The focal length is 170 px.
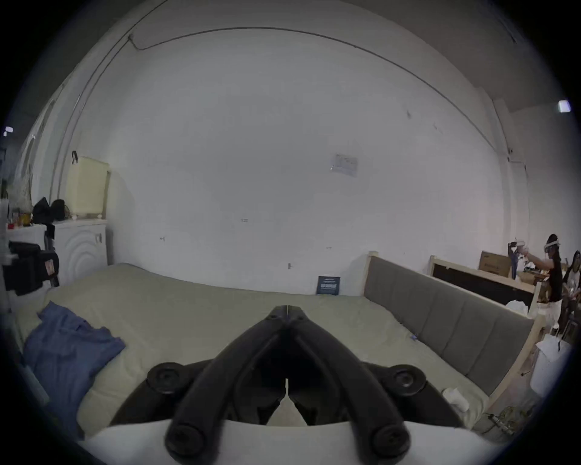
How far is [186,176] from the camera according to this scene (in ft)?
3.465

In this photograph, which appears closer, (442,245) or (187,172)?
(187,172)

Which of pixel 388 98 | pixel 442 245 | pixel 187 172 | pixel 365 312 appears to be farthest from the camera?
pixel 442 245

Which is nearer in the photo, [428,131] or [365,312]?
[365,312]

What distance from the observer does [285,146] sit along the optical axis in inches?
44.15

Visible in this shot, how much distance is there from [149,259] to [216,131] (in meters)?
1.124

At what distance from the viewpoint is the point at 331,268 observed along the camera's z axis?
1230mm

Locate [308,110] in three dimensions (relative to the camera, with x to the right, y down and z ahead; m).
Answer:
(0.137, -0.943, 1.113)

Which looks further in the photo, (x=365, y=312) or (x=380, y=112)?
(x=380, y=112)

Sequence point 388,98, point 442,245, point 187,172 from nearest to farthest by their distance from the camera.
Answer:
1. point 187,172
2. point 388,98
3. point 442,245

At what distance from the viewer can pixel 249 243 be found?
1.147 meters

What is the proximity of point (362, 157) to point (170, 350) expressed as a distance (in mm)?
1610

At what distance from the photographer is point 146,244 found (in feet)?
3.449

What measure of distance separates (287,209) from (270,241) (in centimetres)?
24.9

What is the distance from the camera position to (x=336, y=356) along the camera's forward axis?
58 millimetres

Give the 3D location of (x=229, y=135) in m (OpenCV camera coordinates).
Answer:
(-0.441, -0.707, 1.067)

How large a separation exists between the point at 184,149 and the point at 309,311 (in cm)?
140.3

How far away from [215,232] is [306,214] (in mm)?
640

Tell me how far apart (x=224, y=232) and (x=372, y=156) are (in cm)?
127.9

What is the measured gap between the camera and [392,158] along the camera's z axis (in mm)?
1223

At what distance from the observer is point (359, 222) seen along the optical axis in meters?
1.228

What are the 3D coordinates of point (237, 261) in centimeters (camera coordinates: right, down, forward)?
(-36.4, 19.9, 114.6)

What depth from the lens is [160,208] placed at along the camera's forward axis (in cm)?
104.9
